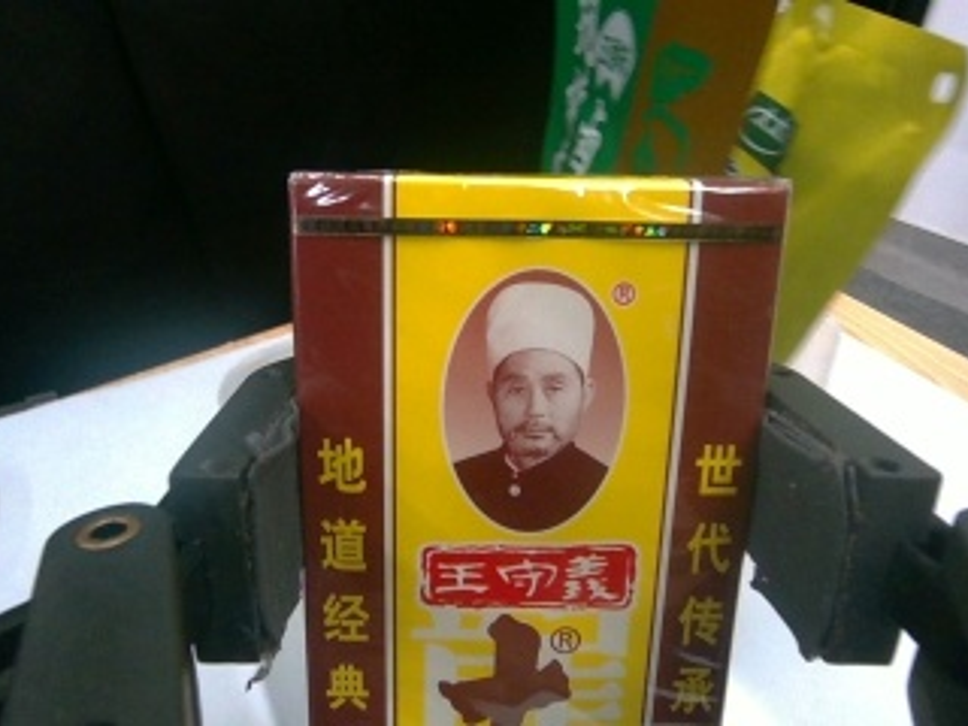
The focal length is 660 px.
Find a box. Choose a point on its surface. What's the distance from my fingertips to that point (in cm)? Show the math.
Where the fingertips would meet: at (509, 413), depth ≈ 11.2 cm
Box: at (533, 310), depth ≈ 7.9 cm
Forward = object depth - fingertip depth = 7.9 - 11.2 = -3.3 cm
Right of the fingertips ≈ 0.0 cm
Down from the fingertips ≈ -1.5 cm
Total distance = sqrt(forward^2 + right^2 + down^2) = sqrt((-3.3)^2 + 0.0^2 + (-1.5)^2) = 3.6 cm
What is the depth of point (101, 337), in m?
1.18
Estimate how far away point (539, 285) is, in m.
0.08
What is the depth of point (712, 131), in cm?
16.4
